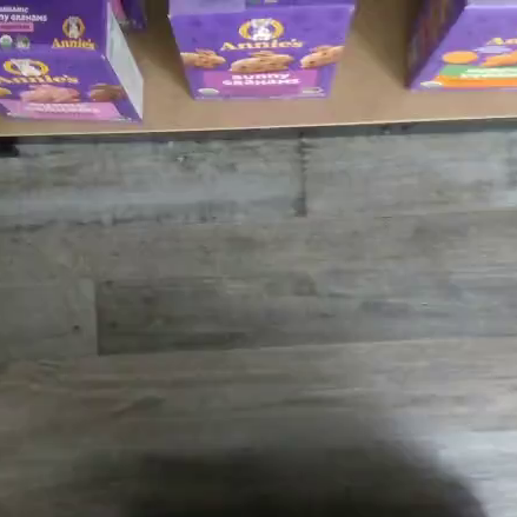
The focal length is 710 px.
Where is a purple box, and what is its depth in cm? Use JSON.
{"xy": [244, 47], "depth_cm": 59.4}
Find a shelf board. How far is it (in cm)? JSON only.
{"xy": [370, 94], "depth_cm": 72.7}
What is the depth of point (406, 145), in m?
0.79
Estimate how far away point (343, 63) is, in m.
0.73
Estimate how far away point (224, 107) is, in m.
0.73
